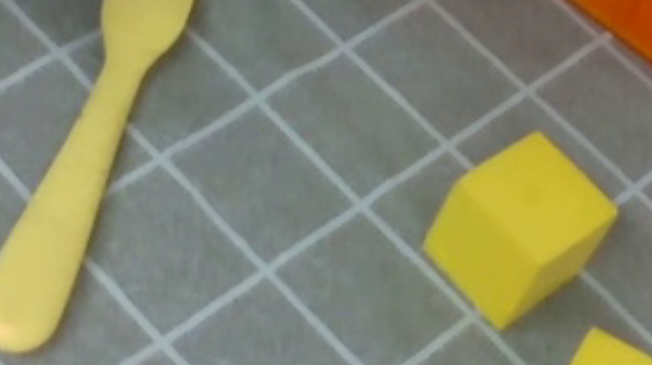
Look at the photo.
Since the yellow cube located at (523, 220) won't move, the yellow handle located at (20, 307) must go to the right in the image to meet it.
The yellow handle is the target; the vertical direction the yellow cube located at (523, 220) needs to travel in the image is down.
